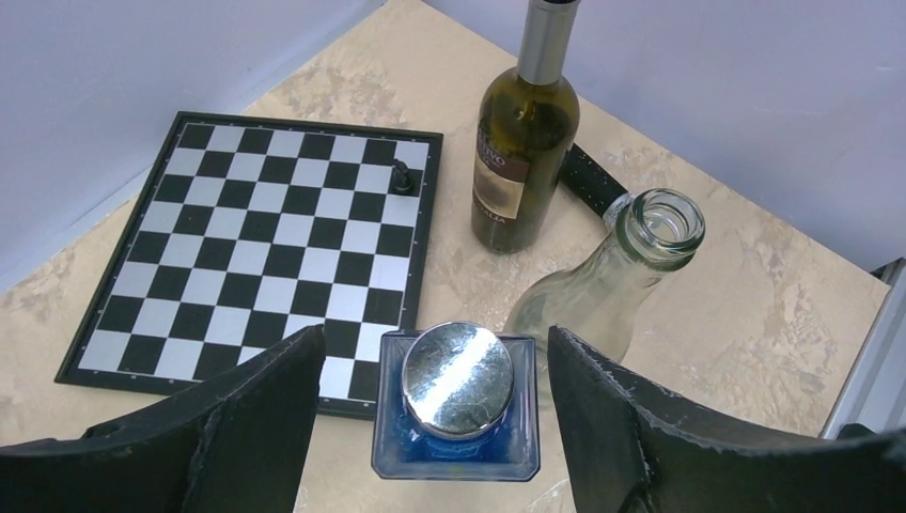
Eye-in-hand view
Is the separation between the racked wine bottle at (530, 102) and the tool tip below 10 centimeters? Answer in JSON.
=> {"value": false}
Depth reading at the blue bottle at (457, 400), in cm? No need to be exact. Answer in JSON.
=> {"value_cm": 13}
